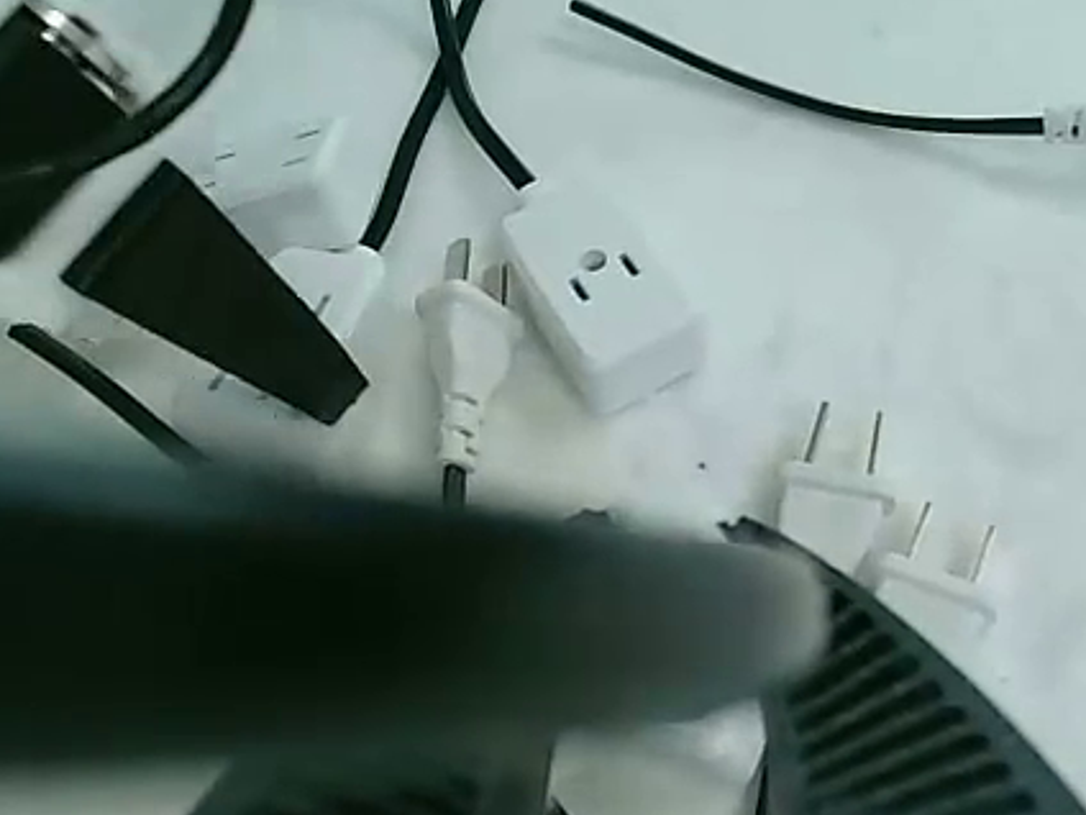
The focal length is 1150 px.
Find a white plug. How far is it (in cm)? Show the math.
Pixel: (615, 316)
Opposite edges: (532, 188), (660, 386)
Span in pixels = √((660 - 532)² + (386 - 188)²) = 236 px
Physical span ≈ 5.3 cm
Depth = focal length × physical span / span in pixels = 1150 × 5.3 / 236 = 25.8 cm
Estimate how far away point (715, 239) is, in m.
0.27
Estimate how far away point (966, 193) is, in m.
0.27
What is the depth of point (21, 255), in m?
0.17
